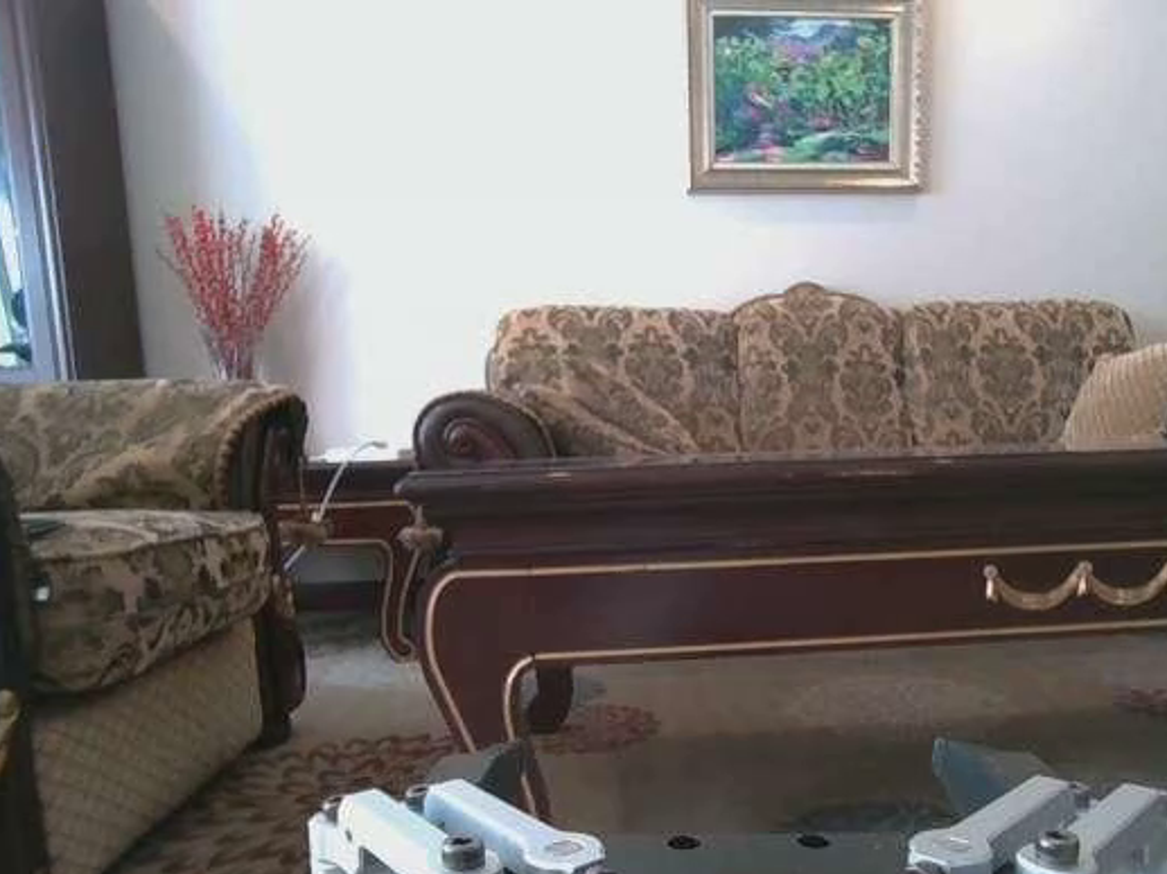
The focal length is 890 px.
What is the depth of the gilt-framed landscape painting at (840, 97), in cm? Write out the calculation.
True size ≈ 80.7 cm
Edge pixels: (689, 97), (926, 97)
Apparent size = 926 - 689 = 237 px
Depth = focal length × true size / apparent size = 890 × 80.7 / 237 = 303.1 cm
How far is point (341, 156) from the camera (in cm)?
287.4
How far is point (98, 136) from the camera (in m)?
2.660
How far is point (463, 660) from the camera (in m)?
0.945
